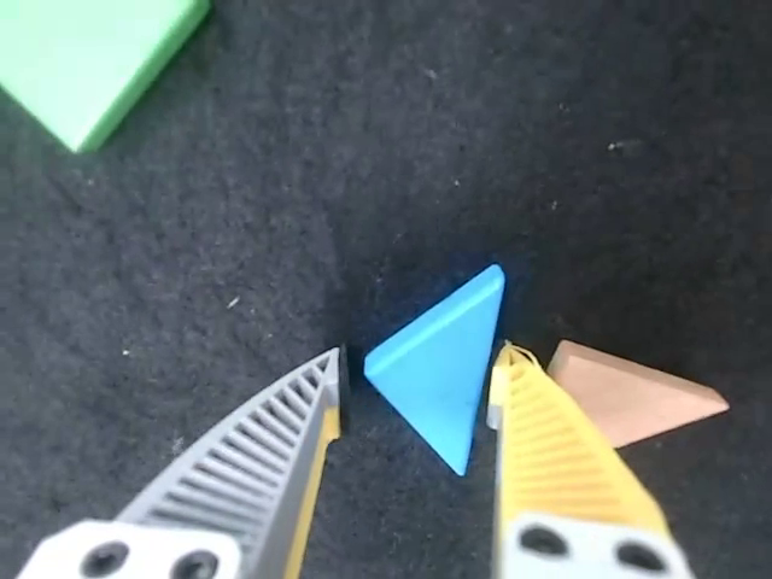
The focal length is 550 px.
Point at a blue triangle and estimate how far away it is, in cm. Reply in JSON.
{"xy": [440, 355], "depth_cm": 11.2}
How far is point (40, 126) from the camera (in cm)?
10.4
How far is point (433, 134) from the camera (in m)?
0.101
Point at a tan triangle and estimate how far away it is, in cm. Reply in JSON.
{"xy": [633, 399], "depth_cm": 11.2}
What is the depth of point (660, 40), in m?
0.094
